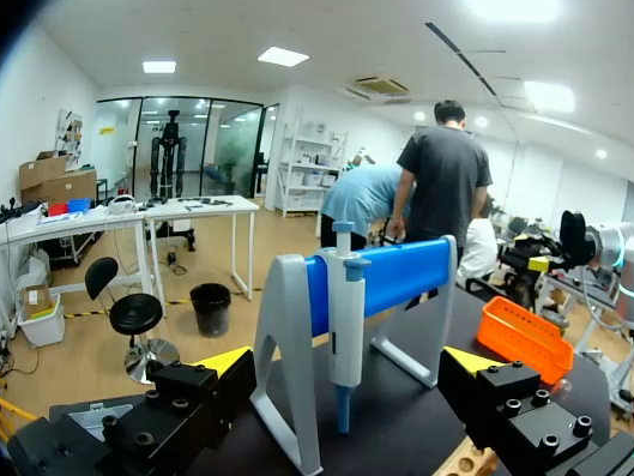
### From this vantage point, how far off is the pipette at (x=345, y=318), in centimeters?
19.4 centimeters

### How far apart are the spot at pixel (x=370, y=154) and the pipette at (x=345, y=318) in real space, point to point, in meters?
5.745 meters

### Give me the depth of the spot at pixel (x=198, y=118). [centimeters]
463.9 centimeters

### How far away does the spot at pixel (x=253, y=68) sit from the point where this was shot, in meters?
3.535 meters

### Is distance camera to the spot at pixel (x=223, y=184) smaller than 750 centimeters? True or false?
true

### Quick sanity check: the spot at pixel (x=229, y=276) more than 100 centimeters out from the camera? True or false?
true

